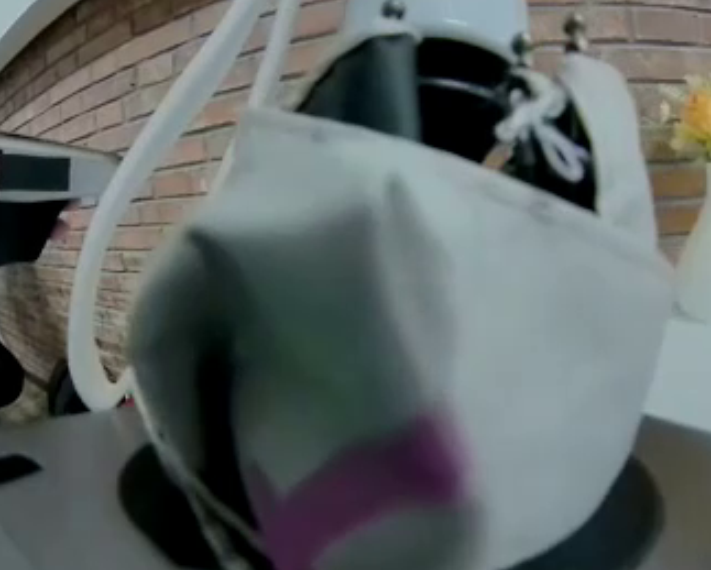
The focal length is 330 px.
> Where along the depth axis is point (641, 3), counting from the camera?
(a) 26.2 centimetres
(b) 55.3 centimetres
(a) 26.2 centimetres
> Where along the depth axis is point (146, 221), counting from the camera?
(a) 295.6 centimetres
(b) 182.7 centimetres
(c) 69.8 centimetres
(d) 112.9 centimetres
(c) 69.8 centimetres
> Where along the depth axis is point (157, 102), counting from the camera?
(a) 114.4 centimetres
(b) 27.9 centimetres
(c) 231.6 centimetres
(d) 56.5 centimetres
(d) 56.5 centimetres
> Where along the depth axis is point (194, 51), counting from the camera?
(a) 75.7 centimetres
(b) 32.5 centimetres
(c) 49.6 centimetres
(c) 49.6 centimetres
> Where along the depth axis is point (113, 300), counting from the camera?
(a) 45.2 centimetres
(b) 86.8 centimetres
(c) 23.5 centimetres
(b) 86.8 centimetres
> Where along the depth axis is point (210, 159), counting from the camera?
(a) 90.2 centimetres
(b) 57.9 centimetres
(b) 57.9 centimetres
